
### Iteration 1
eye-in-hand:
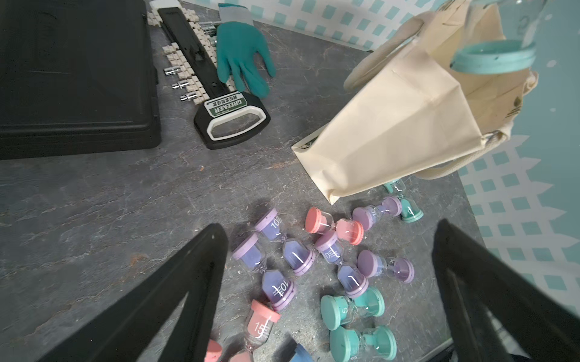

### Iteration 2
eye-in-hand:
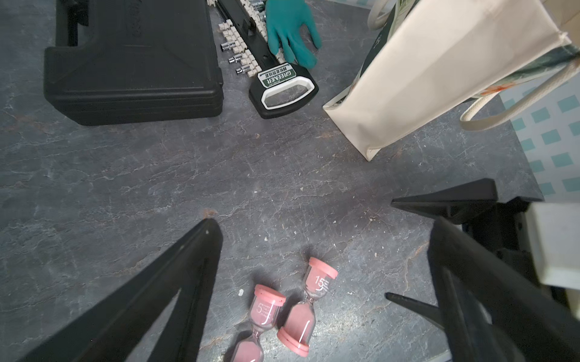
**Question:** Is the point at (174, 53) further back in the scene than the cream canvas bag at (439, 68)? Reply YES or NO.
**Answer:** YES

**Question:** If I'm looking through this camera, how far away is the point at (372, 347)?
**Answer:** approximately 31.2 centimetres

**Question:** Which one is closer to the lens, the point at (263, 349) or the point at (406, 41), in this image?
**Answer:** the point at (406, 41)

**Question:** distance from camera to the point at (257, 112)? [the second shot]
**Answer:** approximately 36.6 centimetres

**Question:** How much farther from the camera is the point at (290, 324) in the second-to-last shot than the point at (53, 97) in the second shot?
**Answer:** 7.3 centimetres

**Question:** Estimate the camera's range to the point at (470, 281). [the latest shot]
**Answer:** approximately 6.9 centimetres

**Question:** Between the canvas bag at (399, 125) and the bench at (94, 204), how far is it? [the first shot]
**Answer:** approximately 39.0 centimetres

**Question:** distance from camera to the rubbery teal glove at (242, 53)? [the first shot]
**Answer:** approximately 36.6 centimetres

